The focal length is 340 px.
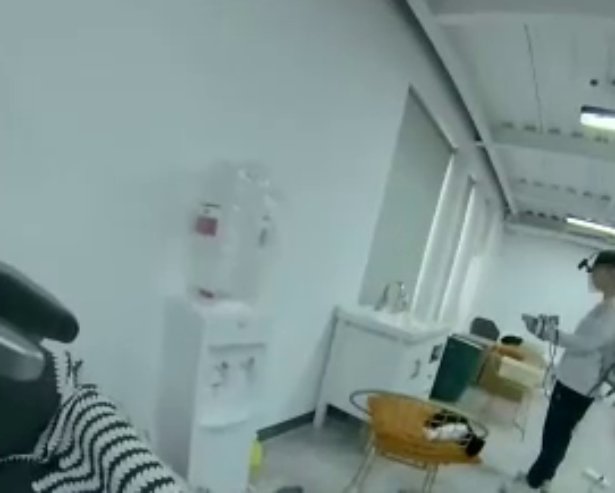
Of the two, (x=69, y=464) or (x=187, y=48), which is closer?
(x=69, y=464)

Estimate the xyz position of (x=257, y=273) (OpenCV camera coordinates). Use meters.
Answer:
(-0.174, 0.091, 1.200)

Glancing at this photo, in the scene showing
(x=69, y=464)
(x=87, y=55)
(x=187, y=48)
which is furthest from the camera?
(x=187, y=48)

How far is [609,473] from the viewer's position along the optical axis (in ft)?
5.81

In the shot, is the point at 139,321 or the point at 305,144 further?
the point at 305,144

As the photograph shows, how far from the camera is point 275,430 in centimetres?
179.9

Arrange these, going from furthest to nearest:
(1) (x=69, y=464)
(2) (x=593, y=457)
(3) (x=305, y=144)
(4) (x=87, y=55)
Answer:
(2) (x=593, y=457)
(3) (x=305, y=144)
(4) (x=87, y=55)
(1) (x=69, y=464)

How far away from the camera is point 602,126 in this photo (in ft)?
6.74

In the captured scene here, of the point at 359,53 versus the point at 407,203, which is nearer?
the point at 359,53

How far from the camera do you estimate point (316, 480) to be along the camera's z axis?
4.778ft

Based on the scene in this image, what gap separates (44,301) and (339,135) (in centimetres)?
171.0

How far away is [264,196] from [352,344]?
1.16 meters

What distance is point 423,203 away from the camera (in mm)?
2822

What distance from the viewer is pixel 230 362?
3.680 feet

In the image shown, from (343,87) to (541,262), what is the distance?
167.76 inches

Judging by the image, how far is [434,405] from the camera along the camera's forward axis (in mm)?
1297

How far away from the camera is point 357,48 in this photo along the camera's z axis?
1789 mm

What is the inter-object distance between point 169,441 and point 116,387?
281mm

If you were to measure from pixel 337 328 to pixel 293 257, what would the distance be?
608mm

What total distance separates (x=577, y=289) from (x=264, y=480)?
15.954ft

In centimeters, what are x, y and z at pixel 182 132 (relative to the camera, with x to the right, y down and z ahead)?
(-42.4, -39.4, 118.2)

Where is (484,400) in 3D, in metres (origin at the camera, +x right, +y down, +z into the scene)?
(1.916, 1.620, 3.158)

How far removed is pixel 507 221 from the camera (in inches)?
188.74
